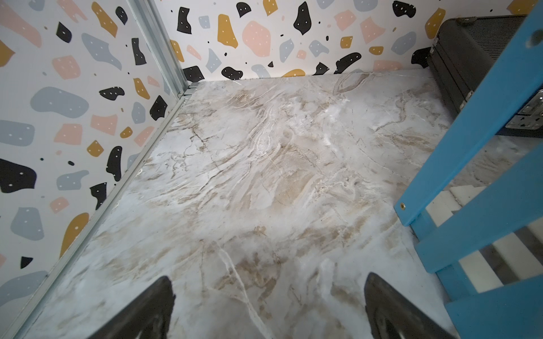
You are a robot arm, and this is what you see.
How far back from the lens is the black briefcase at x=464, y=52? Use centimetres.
Roughly 24.4 centimetres
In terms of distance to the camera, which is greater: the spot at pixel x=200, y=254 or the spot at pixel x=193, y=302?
The spot at pixel x=200, y=254
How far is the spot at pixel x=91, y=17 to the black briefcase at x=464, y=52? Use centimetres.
Roughly 51.8 centimetres
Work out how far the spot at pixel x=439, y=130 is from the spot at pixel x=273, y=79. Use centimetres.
Roughly 28.6 centimetres
